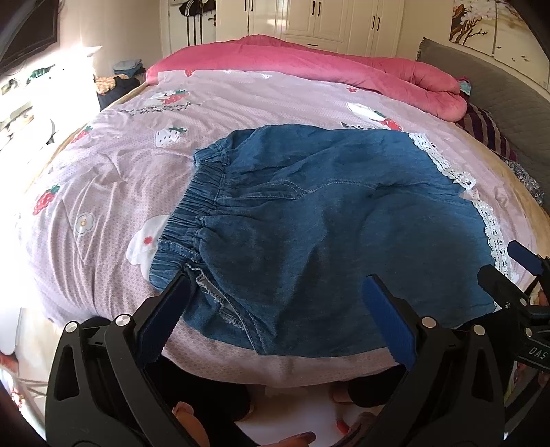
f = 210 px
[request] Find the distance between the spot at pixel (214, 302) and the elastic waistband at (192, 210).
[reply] 3.5 inches
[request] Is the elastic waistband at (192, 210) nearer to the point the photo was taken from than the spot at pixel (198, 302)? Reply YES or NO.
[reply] NO
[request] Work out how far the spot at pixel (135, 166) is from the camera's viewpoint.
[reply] 10.5 inches
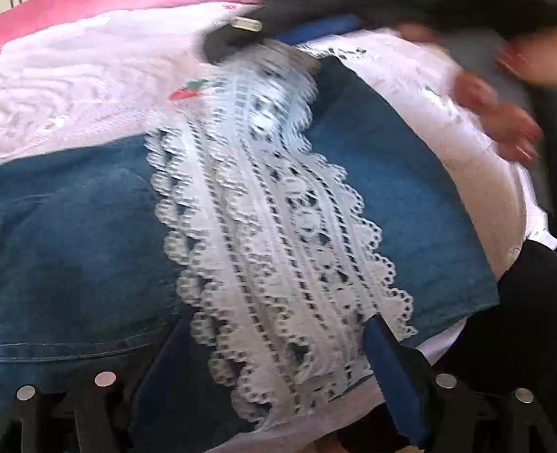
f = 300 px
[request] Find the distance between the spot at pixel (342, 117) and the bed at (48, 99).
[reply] 12.6 inches
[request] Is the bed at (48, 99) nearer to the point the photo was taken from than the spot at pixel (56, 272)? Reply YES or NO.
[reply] NO
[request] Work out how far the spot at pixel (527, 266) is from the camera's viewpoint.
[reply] 7.8 inches
